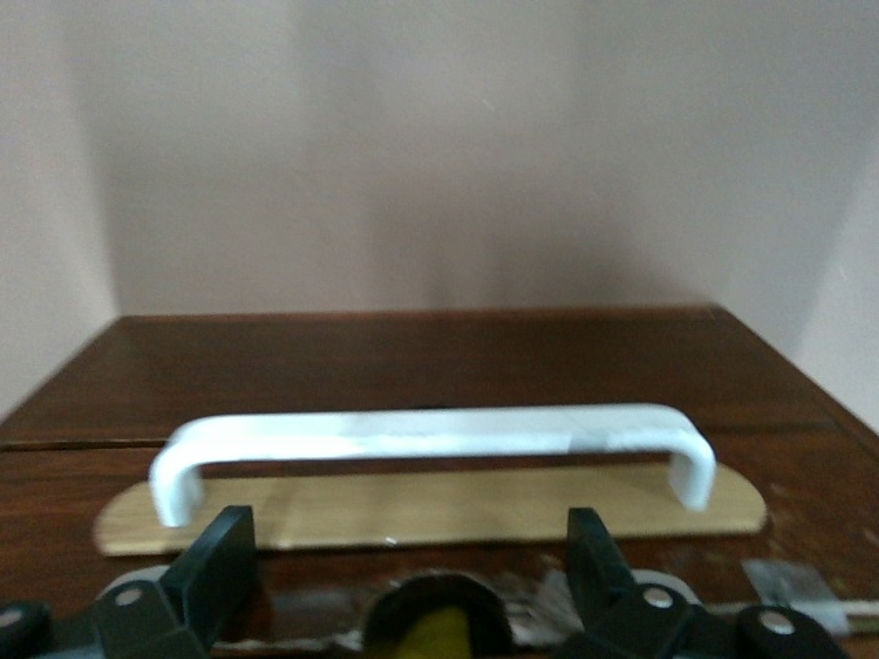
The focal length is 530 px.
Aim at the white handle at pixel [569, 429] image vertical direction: up
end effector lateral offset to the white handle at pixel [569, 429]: right 4.7 centimetres
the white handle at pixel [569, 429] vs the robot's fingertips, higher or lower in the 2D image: higher
